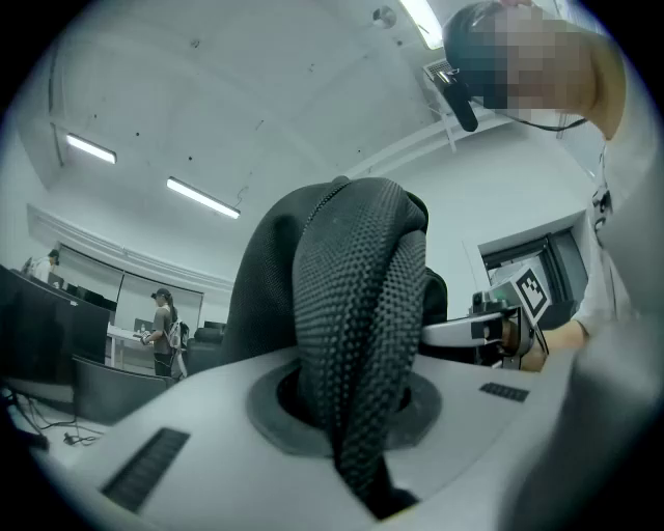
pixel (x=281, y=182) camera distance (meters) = 2.13
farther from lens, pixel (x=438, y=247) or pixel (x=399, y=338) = pixel (x=438, y=247)
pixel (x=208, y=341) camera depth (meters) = 1.46
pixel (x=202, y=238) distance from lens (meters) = 2.45
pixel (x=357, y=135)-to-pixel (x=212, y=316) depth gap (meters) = 0.93
